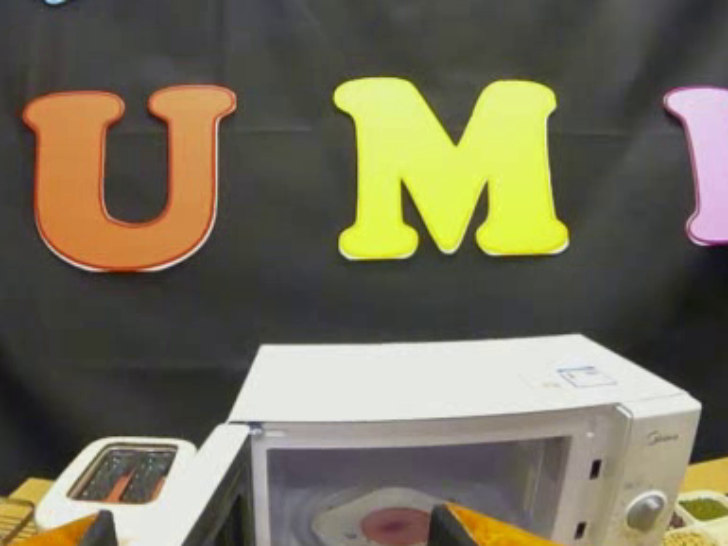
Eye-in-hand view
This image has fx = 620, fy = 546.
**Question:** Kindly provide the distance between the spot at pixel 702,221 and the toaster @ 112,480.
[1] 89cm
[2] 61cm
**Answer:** 1

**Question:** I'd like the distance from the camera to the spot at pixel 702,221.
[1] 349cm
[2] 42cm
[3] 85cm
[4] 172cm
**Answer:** 3

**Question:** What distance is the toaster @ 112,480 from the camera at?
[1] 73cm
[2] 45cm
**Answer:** 2

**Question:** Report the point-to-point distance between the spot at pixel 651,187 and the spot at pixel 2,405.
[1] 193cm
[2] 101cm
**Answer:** 2

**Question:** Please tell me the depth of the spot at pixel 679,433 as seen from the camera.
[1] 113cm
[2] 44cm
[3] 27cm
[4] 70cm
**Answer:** 2

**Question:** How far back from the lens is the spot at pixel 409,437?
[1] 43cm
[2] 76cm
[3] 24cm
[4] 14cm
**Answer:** 1

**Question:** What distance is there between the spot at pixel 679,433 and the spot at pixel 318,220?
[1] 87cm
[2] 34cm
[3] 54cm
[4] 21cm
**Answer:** 3

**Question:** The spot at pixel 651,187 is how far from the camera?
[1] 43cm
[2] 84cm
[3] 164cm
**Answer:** 2

